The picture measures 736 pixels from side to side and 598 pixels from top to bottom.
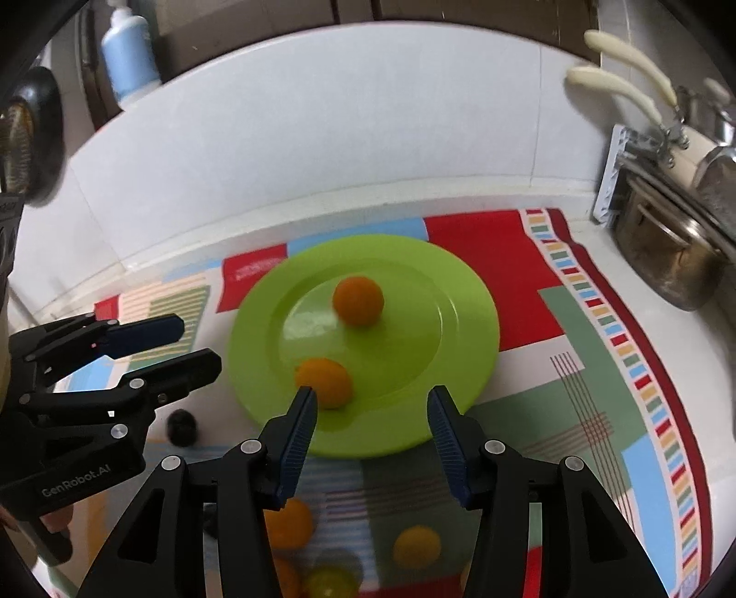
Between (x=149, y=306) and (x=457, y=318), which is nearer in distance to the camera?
(x=457, y=318)

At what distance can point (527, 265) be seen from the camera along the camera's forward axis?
0.26 m

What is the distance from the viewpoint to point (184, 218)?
0.899 ft

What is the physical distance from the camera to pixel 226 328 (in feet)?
0.83

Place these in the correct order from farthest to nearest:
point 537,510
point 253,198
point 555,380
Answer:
point 253,198, point 555,380, point 537,510

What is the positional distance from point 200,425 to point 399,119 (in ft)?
1.10

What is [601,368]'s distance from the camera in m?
0.18

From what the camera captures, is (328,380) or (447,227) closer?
(328,380)

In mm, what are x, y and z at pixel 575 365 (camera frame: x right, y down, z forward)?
(165, 40, 184)

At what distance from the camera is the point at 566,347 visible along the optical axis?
0.646 feet

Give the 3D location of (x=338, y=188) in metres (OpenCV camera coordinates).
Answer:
(-0.037, -0.140, 0.289)

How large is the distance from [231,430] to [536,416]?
8.76 inches

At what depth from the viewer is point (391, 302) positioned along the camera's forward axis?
24.3cm

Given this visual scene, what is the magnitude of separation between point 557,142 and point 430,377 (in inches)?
13.22

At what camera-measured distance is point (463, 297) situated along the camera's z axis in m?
0.22

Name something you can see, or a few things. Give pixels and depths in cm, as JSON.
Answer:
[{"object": "colourful patterned mat", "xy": [598, 368], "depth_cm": 17.8}, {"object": "bigger orange", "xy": [358, 301], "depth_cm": 21.7}, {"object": "smaller orange", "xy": [324, 382], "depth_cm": 17.0}, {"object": "green plate", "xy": [414, 276], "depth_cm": 25.4}]

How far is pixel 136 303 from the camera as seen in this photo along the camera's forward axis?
29.5 centimetres

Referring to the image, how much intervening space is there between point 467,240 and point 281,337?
0.21 meters
